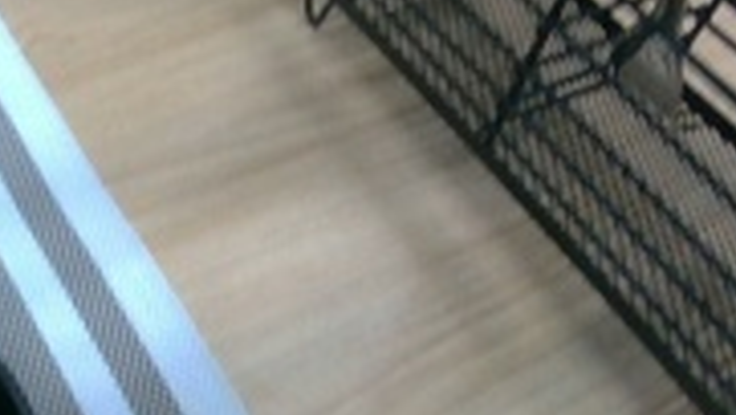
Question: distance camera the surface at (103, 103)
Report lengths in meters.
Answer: 0.278

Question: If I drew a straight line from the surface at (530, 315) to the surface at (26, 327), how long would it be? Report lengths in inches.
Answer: 5.6

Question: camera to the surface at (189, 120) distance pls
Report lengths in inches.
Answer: 11.1

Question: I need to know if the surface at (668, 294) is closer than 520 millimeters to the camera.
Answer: Yes.

